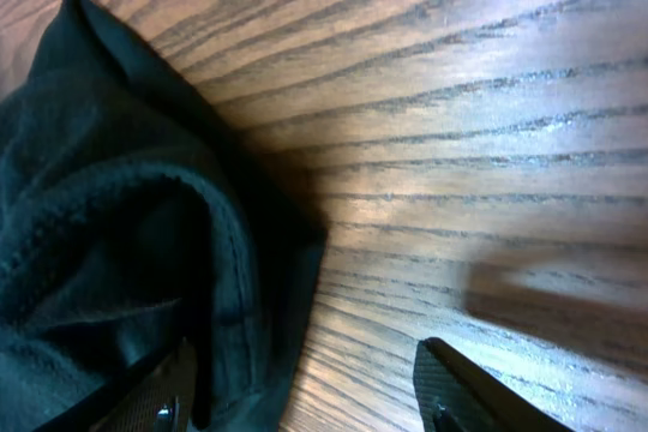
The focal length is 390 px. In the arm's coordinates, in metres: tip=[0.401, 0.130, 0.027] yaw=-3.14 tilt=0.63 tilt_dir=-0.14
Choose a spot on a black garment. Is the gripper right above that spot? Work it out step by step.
Black garment: at (121, 241)
Where the gripper would land: (371, 293)
Gap right in the picture ≈ -0.071 m
Gap up in the picture ≈ 0.013 m
Picture right, in the arm's axes = (cos(yaw), sin(yaw)) = (cos(-3.14), sin(-3.14)) = (-1.000, -0.002)
Picture up, in the arm's axes = (-sin(yaw), cos(yaw)) = (0.002, -1.000)
Move = gap right × picture right + gap up × picture up = -0.071 × (-1.000, -0.002) + 0.013 × (0.002, -1.000) = (0.071, -0.013) m
Target = tip + move = (0.401, 0.130) + (0.071, -0.013) = (0.472, 0.117) m
Length of the move = √(0.071² + (-0.013)²) = 0.072 m
Lined up (within 0.02 m)? 0.072 ≥ 0.02, so no
